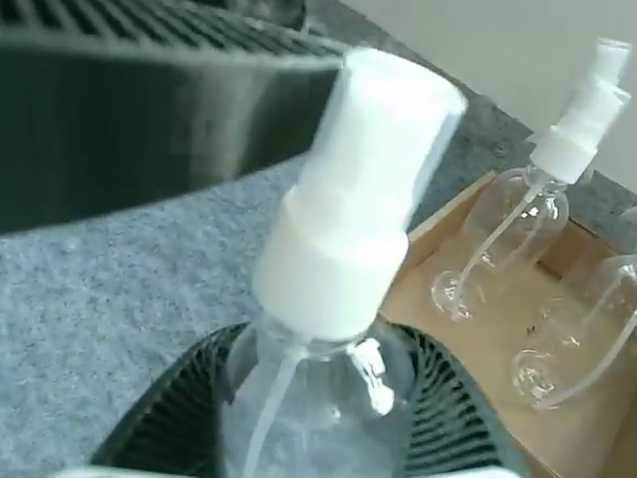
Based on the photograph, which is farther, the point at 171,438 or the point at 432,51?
the point at 432,51

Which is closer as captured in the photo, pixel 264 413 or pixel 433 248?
pixel 264 413

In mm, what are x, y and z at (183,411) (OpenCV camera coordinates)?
(-24, 31, 88)

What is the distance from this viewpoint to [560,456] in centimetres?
23.7

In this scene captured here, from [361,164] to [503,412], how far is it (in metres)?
0.219

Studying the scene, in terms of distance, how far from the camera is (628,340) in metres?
0.293

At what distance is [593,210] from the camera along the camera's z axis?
0.378 m

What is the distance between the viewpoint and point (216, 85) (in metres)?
0.106

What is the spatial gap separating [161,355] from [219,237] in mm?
80

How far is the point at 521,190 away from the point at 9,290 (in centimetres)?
25.1

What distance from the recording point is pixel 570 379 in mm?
269

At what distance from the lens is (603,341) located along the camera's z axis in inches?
11.43

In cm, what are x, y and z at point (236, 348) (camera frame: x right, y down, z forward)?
(-1.7, 2.3, 10.3)

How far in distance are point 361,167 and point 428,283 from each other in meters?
0.231

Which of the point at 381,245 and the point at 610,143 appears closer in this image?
the point at 381,245

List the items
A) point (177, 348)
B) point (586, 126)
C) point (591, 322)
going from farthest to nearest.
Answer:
point (591, 322) > point (177, 348) > point (586, 126)

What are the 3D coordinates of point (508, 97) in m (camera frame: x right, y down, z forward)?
(0.179, -0.133, 0.450)

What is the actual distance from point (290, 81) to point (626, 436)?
25.0 centimetres

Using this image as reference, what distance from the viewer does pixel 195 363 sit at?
9.9cm

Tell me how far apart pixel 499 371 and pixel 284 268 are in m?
0.218

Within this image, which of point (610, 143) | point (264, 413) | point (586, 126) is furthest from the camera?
point (610, 143)

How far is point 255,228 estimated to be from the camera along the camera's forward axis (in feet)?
0.981

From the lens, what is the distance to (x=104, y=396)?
0.711 ft
